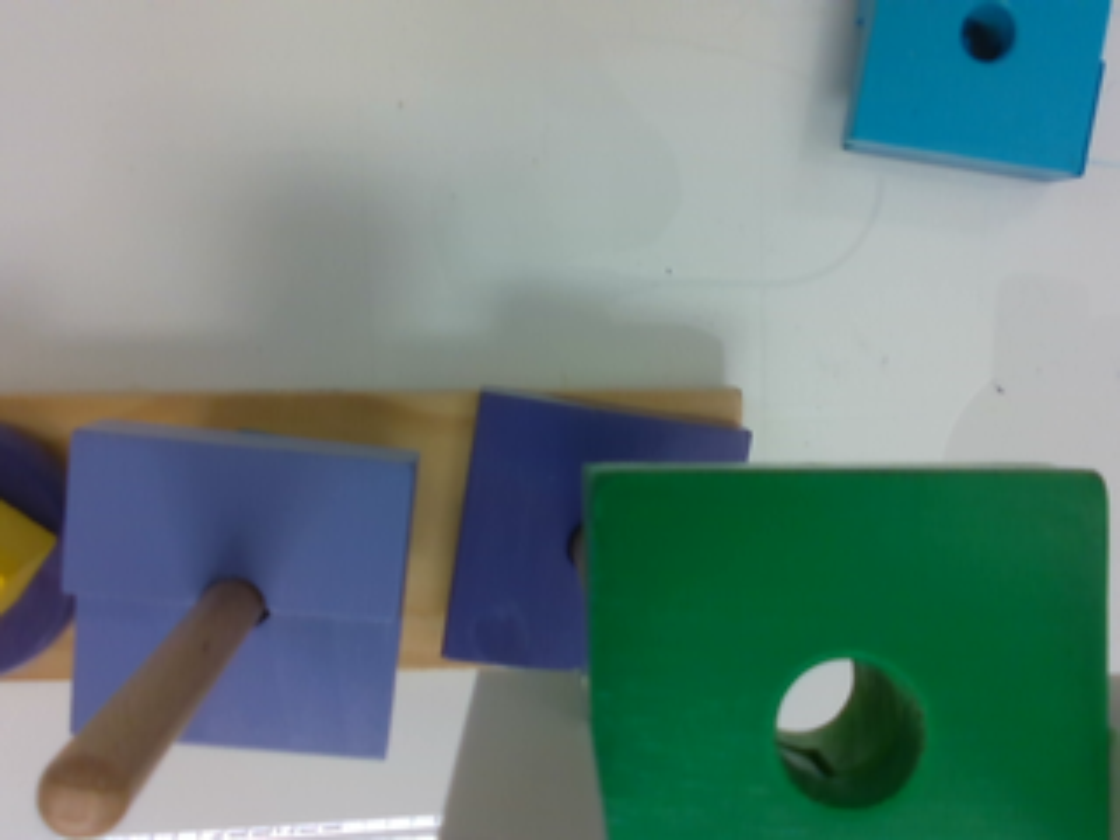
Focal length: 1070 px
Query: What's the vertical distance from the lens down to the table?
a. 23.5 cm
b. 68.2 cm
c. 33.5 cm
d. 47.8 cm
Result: c
